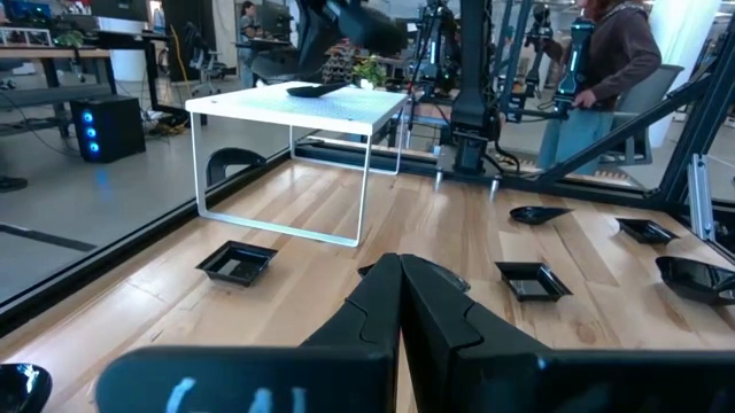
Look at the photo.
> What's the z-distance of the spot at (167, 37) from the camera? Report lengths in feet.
I'd estimate 12.2 feet.
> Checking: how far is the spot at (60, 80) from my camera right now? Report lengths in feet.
It's 10.9 feet away.
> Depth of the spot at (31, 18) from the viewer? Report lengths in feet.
Close to 9.2 feet.
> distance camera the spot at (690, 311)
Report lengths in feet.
1.3 feet from the camera.
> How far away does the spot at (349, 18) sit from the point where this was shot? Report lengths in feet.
Roughly 1.2 feet from the viewpoint.
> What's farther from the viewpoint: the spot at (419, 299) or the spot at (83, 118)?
The spot at (83, 118) is farther.
